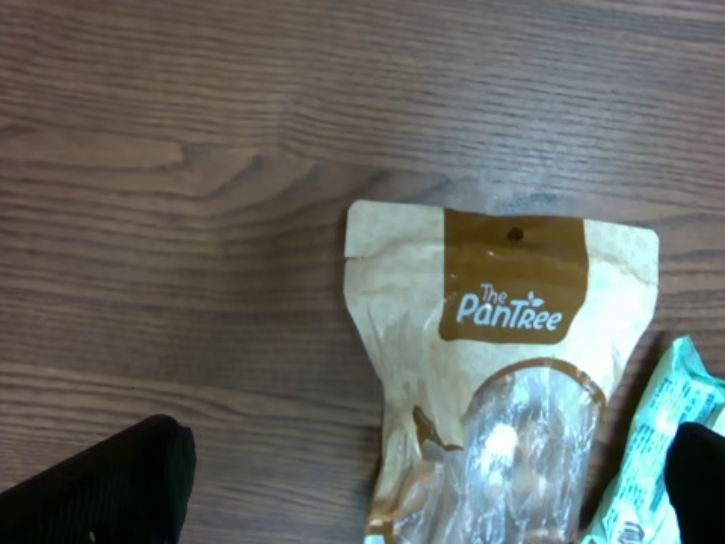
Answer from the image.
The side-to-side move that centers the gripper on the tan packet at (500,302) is 3 cm right.
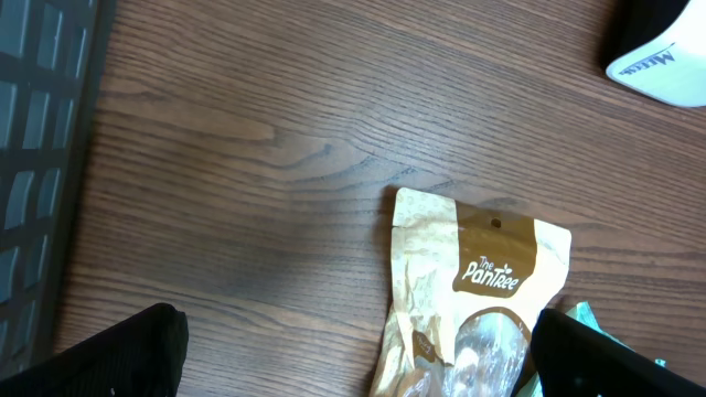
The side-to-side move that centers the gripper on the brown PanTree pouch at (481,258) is 8 cm right.
